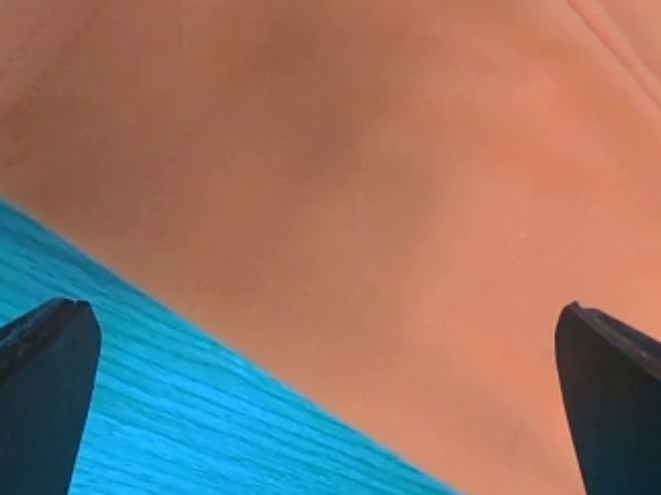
camera to the surface at (x=25, y=221) longer than camera to the surface at (x=27, y=418)?
yes
Work out how far the surface at (x=479, y=418) is from the surface at (x=25, y=221). I need it in inches. Roughly is fine.
5 in
Check: the surface at (x=236, y=7) nearer than 10 in to camera?
yes
Work out how far the surface at (x=140, y=363) is from the camera's viewpoint. I need it in inches. Roughly is fine.
8 in
Relative to the surface at (x=46, y=389), how far back does the surface at (x=479, y=418) sit? I need it in inches. Roughly is fine.
4 in
What's the distance to the surface at (x=199, y=295) from the camera position? I need it in inches. Roughly is fine.
8 in
